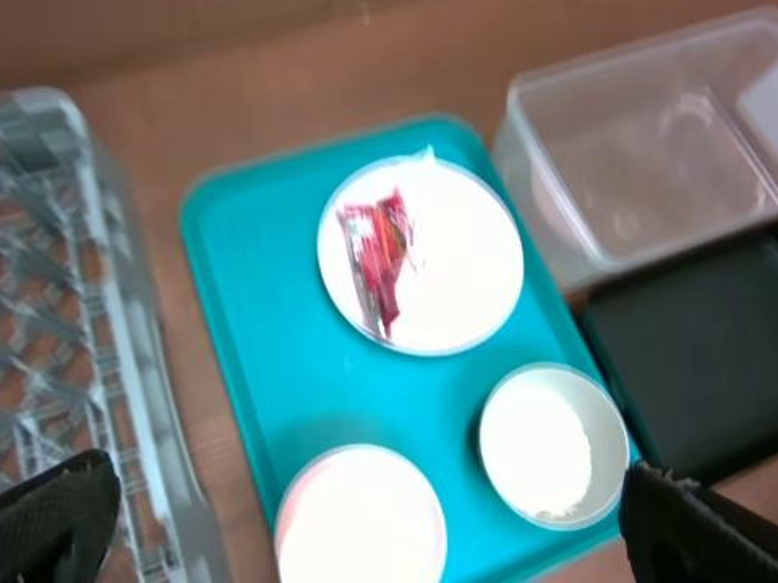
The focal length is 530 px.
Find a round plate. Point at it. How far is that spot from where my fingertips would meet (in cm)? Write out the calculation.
Where the fingertips would meet: pixel (366, 479), depth: about 9.5 cm
Round plate: pixel (461, 276), depth: about 48.2 cm
Forward = object depth - fingertip depth = 48.2 - 9.5 = 38.7 cm
Right of the fingertips: about 8.3 cm
Down from the fingertips: about -4.9 cm
Distance = sqrt(forward^2 + right^2 + down^2) = sqrt(38.7^2 + 8.3^2 + (-4.9)^2) = 39.9 cm
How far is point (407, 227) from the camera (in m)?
0.482
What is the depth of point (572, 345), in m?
0.472
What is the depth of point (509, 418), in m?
0.439
